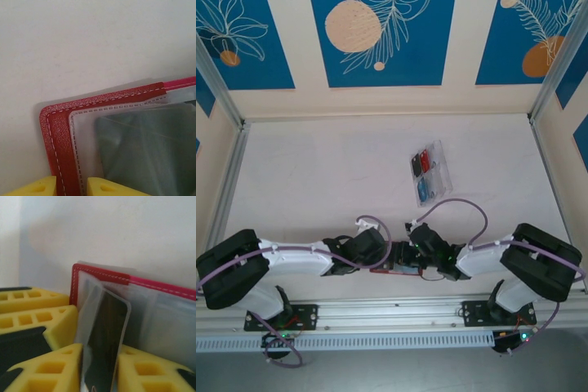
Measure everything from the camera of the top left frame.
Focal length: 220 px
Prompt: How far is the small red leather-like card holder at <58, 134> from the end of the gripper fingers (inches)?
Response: 0.9

